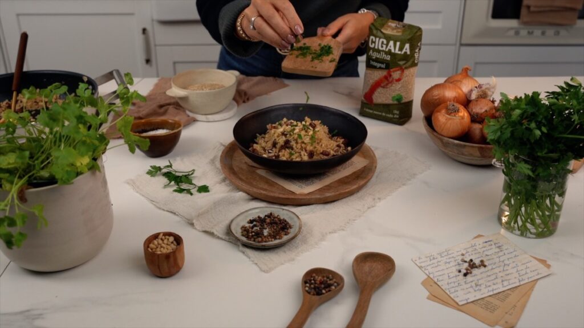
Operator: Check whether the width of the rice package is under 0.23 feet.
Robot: No.
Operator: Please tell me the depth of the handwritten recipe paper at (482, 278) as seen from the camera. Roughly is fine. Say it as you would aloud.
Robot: Four feet.
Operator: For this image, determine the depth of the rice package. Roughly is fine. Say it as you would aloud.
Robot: Six feet.
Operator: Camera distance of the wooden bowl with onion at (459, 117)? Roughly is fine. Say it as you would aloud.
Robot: Five feet.
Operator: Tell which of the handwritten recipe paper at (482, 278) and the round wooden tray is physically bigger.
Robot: The round wooden tray.
